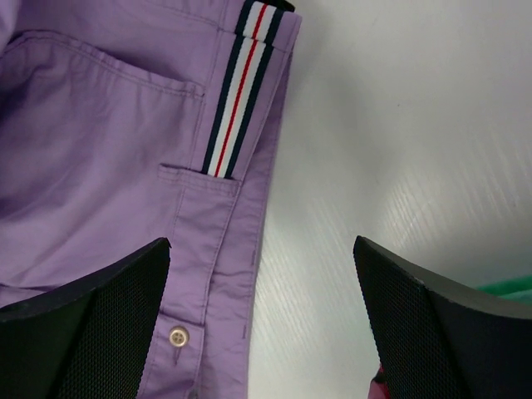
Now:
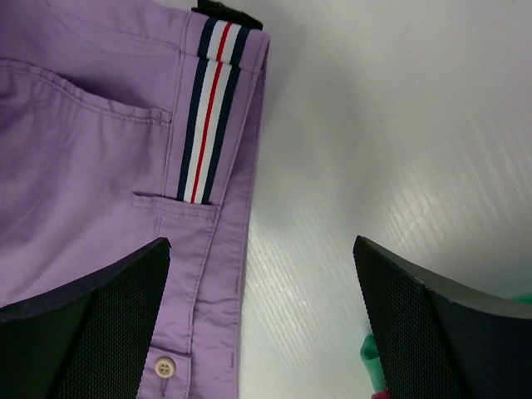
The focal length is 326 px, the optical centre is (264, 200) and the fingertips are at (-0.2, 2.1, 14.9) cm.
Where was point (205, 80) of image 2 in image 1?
[240, 56]
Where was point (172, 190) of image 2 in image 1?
[198, 163]
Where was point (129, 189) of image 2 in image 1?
[157, 160]
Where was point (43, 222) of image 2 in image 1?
[76, 187]
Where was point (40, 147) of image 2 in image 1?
[76, 116]
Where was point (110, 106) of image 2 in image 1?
[149, 78]
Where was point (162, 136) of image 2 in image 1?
[194, 109]
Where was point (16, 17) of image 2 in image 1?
out of view
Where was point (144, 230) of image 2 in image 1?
[167, 201]
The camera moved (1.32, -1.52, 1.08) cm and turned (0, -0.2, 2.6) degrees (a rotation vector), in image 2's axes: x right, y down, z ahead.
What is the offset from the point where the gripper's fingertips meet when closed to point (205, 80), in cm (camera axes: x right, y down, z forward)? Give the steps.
Same point in image 1: (240, 56)
Lens distortion: small
Without the rotation = (240, 56) rotated by (0, 0.2, -2.6) degrees = (235, 57)
Disparity in x = 235 - 205 = 30 px
Pixels from centre = 235 - 264 = -29 px
Depth = (focal length × move right - pixels from centre × move ahead) / disparity = (326 × 1.32 - (-29) × 1.08) / 30 = (430.32 - (-31.32)) / 30 = 461.64 / 30 = 15.4 cm
Right of the camera = (x - centre x) × depth / focal length = (205 - 264) × 15.4 / 326 = -2.8 cm
Down from the camera = (y - centre y) × depth / focal length = (80 - 200) × 15.4 / 326 = -5.7 cm
Offset = (right, down, depth) - fingertips = (-2.8, -5.7, 15.4) - (-0.2, 2.1, 14.9) = (-2.6, -7.8, 0.5) cm
Between the fingers? no
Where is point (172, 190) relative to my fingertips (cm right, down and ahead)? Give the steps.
Same point in image 1: (198, 163)
Lens distortion: small
Without the rotation = (198, 163) rotated by (0, 0.2, -2.6) degrees = (198, 166)
Disparity in x = 198 - 172 = 26 px
Pixels from centre = 198 - 264 = -66 px
Depth = (focal length × move right - pixels from centre × move ahead) / disparity = (326 × 1.32 - (-66) × 1.08) / 26 = (430.32 - (-71.28)) / 26 = 501.6 / 26 = 19.3 cm
Right of the camera = (x - centre x) × depth / focal length = (172 - 264) × 19.3 / 326 = -5.4 cm
Down from the camera = (y - centre y) × depth / focal length = (190 - 200) × 19.3 / 326 = -0.6 cm
Offset = (right, down, depth) - fingertips = (-5.4, -0.6, 19.3) - (-0.2, 2.1, 14.9) = (-5.2, -2.7, 4.4) cm
Between the fingers? no
